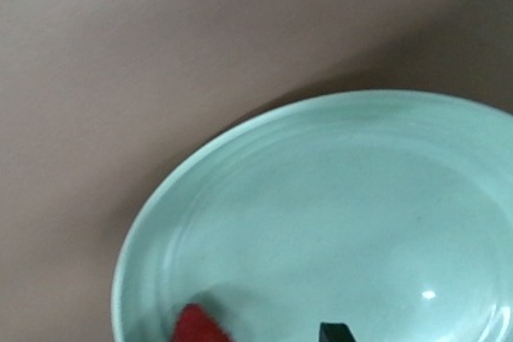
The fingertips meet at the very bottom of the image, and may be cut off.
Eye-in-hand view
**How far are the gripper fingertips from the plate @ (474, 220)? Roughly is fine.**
Roughly 131 millimeters

